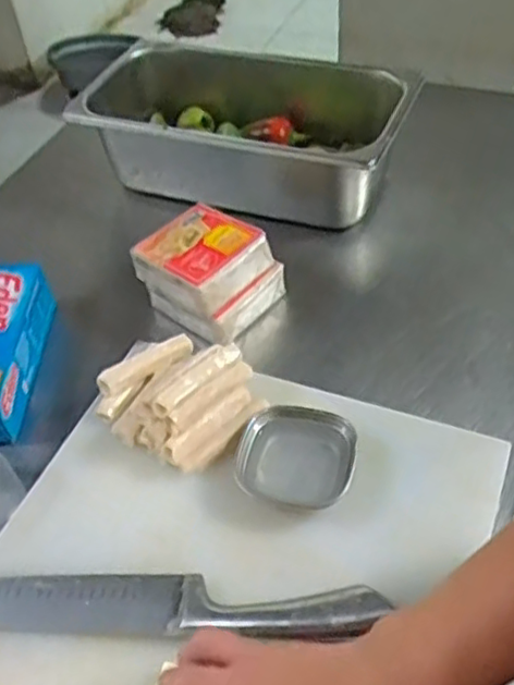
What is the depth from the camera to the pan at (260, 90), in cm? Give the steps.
Edge pixels: (65, 108), (389, 154)
Physical size across the line of sight ~ 34.3 cm
Apparent size = sqrt((389 - 65)**2 + (154 - 108)**2) = 327 px
Focal length ~ 720 px
Depth = focal length * physical size / apparent size = 720 * 34.3 / 327 = 75.5 cm
